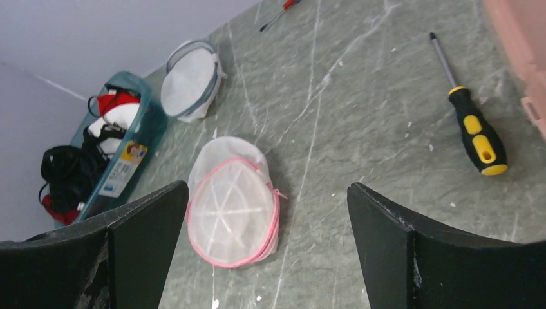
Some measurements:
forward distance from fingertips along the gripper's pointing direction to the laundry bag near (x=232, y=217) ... 9.9 cm
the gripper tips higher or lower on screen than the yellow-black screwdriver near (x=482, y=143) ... Lower
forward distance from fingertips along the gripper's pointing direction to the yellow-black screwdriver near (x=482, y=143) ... 9.9 cm
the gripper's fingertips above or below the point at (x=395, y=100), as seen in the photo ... Below
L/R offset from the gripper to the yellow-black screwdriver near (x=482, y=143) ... Right: 20.4 cm
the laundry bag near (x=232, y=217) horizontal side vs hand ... Left
